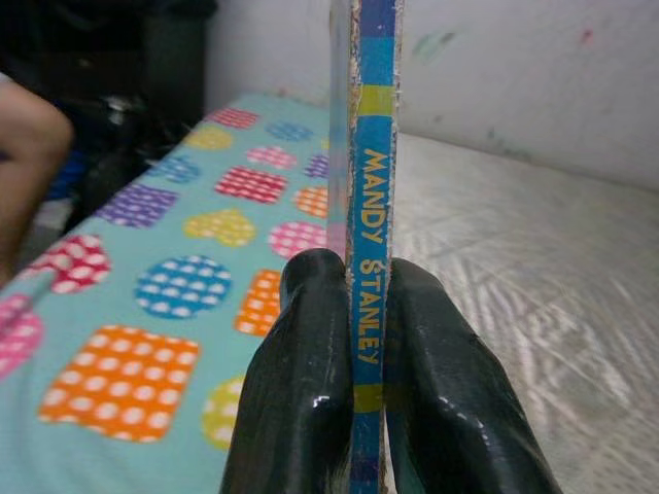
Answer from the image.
[INFO] further back: the spot at <616, 464> or the spot at <126, 436>: the spot at <616, 464>
[INFO] proximity winner the spot at <374, 288> vs the spot at <199, 447>: the spot at <374, 288>
[INFO] the spot at <635, 347> camera range: 70.7 centimeters
[INFO] the spot at <643, 464> distance to camera: 51.8 centimeters
[INFO] true distance the spot at <126, 436> to the spot at <643, 464>: 60.4 centimeters
